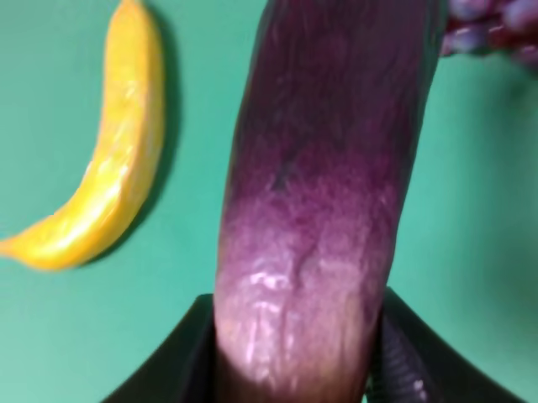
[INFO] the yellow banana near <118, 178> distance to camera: 300 millimeters
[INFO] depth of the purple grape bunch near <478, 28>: 272 millimeters
